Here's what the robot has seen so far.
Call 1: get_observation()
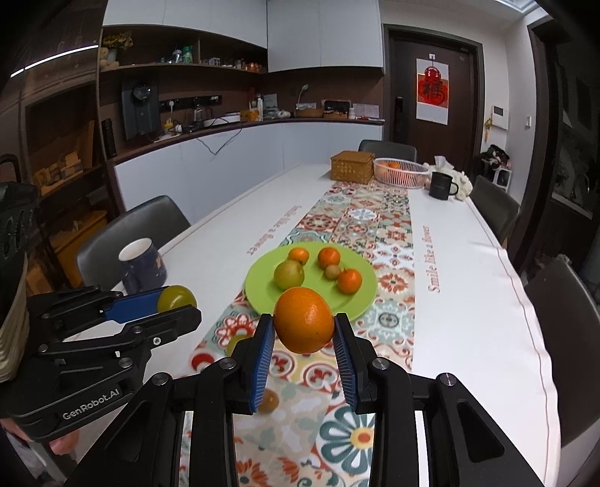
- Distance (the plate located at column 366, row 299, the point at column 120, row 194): 1033 mm.
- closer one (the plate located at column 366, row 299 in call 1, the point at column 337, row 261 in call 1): The plate located at column 366, row 299 in call 1.
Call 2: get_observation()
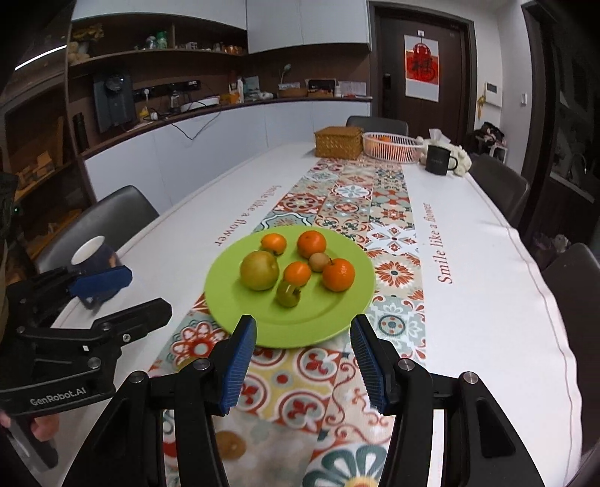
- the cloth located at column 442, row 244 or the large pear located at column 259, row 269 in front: The large pear.
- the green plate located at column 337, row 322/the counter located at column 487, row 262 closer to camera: The green plate.
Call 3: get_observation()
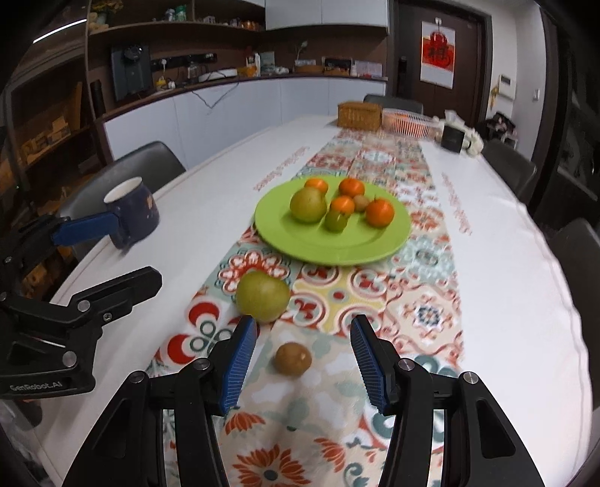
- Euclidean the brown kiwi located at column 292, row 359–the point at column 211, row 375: 98 mm.
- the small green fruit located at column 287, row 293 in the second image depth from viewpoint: 256 mm.
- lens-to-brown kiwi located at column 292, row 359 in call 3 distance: 163 mm.
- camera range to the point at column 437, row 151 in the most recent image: 638 mm.
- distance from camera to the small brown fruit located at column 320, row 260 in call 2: 300 mm.
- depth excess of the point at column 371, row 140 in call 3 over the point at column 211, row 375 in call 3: 580 mm.
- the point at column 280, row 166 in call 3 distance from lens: 485 mm.
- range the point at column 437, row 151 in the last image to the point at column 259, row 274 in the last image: 767 mm.
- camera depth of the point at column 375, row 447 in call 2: 141 mm.
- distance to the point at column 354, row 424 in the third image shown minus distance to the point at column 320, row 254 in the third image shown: -111 mm.
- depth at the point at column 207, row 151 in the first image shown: 1152 mm.
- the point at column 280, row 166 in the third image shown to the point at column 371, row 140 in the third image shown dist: 359 mm.
